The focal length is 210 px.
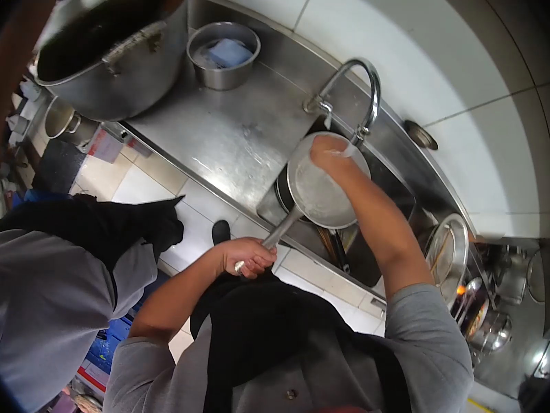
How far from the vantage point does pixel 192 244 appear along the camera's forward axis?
1.24 m

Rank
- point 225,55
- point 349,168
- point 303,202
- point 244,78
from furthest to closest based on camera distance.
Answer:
1. point 303,202
2. point 244,78
3. point 225,55
4. point 349,168

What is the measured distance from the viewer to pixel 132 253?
389 millimetres

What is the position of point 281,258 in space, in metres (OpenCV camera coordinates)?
(0.044, 0.346, 1.376)

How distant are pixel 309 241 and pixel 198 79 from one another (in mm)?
688

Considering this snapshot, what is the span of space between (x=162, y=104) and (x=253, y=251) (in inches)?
17.35

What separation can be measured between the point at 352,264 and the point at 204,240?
0.88 m

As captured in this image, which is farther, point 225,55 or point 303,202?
point 303,202

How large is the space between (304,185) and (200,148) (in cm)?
33.2

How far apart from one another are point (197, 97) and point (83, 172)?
140.5 cm

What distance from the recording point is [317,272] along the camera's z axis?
4.791ft

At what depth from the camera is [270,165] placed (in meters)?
0.52

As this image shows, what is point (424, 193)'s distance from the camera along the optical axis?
0.61 metres

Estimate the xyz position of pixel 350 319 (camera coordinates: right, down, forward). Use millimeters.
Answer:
(565, 846, 1353)

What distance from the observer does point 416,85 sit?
0.32m

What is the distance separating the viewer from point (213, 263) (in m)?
0.41

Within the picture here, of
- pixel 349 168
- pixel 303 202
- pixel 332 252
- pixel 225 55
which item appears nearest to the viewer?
pixel 349 168

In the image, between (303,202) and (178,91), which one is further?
(303,202)

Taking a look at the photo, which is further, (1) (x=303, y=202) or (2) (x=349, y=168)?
(1) (x=303, y=202)

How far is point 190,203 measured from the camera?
127.9cm

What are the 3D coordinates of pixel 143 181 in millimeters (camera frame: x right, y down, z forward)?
(-829, -155, 1136)

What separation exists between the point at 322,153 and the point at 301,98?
228mm

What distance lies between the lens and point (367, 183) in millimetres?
373
